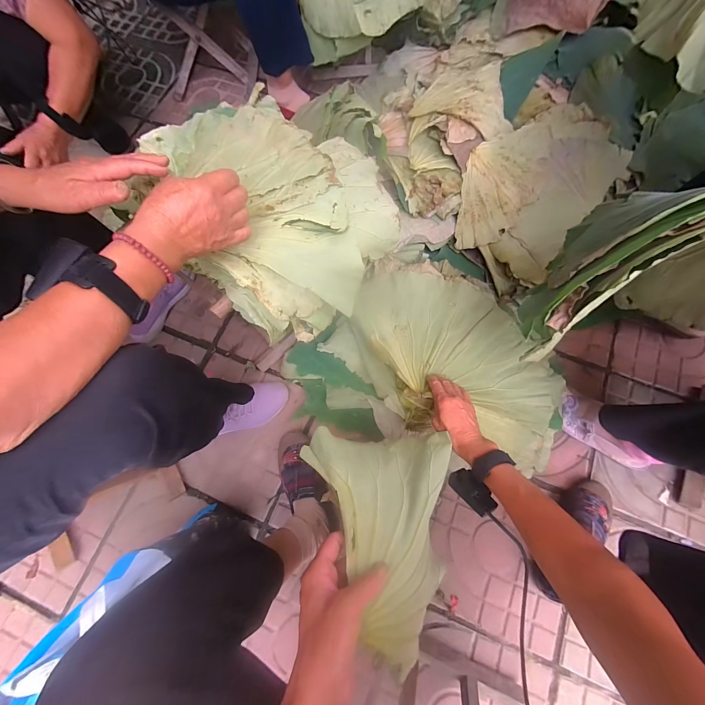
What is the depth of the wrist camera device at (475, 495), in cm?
45.7
